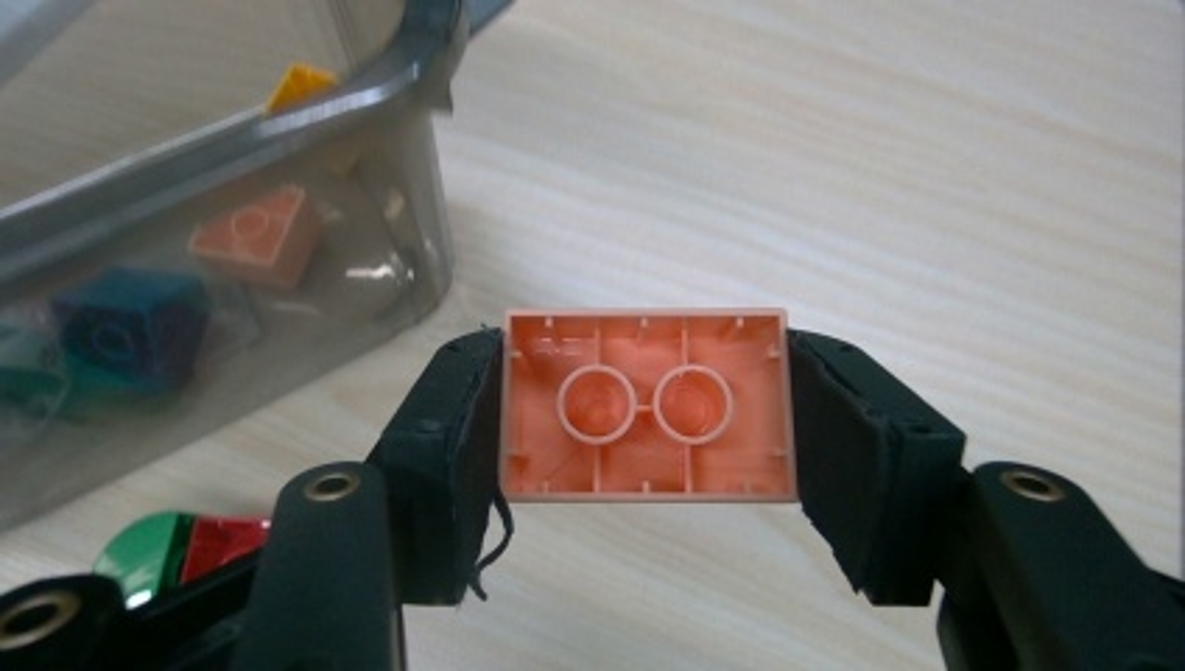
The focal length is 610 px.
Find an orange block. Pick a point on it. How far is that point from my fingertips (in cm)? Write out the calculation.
Where the fingertips would meet: at (639, 370), depth: about 11.2 cm
Orange block: at (646, 392), depth: about 9.4 cm
Forward = object depth - fingertip depth = 9.4 - 11.2 = -1.8 cm
Right of the fingertips: about 0.0 cm
Down from the fingertips: about 0.2 cm
Distance = sqrt(forward^2 + right^2 + down^2) = sqrt((-1.8)^2 + 0.0^2 + 0.2^2) = 1.8 cm
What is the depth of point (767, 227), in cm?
25.2
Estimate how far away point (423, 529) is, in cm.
7.0
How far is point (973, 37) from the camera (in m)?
0.297
